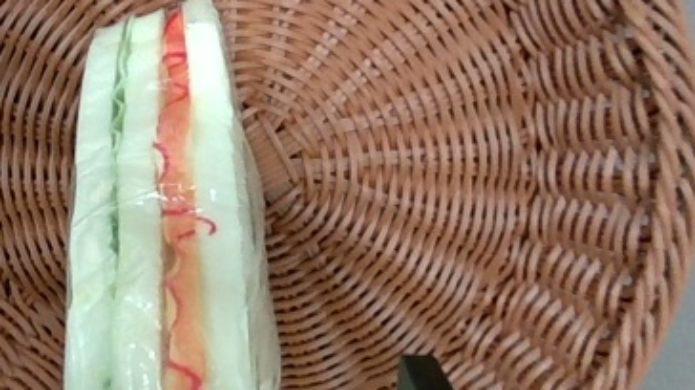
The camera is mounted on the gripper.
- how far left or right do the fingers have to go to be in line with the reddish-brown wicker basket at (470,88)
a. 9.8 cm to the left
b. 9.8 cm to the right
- b
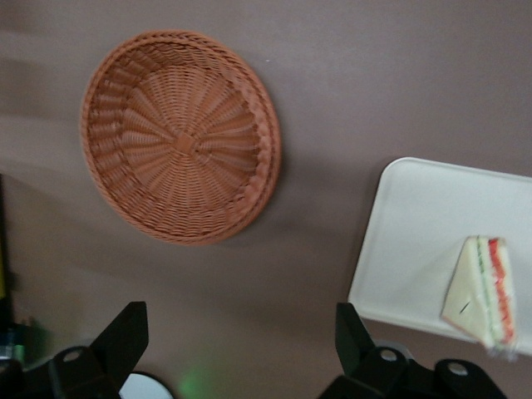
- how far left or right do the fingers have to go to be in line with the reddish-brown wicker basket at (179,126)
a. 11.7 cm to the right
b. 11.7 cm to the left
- b
